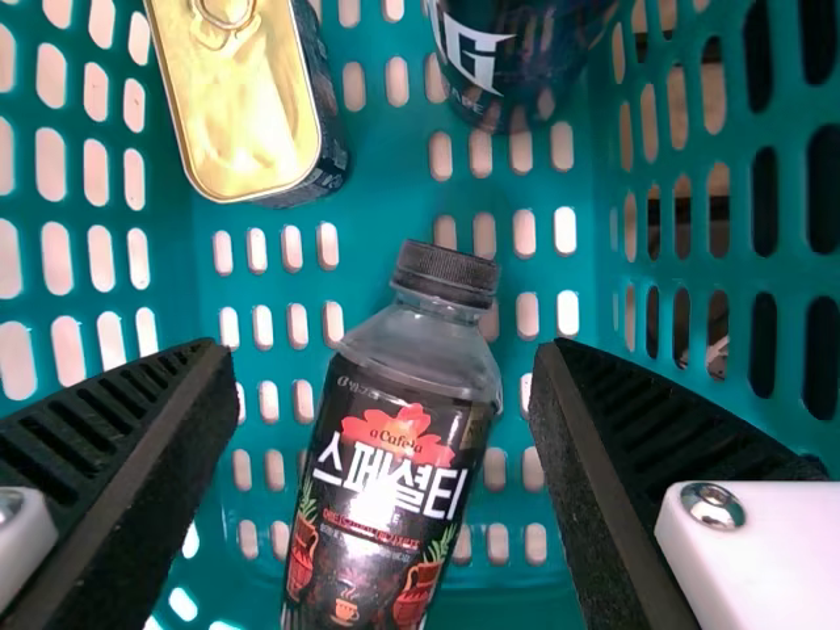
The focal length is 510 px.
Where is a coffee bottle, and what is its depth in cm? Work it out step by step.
Position in the image: (400, 445)
Edge pixels: (315, 427), (479, 466)
Size in the image = √((479 − 315)² + (466 − 427)²) = 169 px
Actual size ≈ 6.1 cm
Distance = focal length × actual size / size in the image = 510 × 6.1 / 169 = 18.4 cm
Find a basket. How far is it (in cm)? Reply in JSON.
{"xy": [381, 158], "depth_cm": 23.7}
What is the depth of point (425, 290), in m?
0.183
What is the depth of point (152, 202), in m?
0.226
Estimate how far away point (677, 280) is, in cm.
15.9
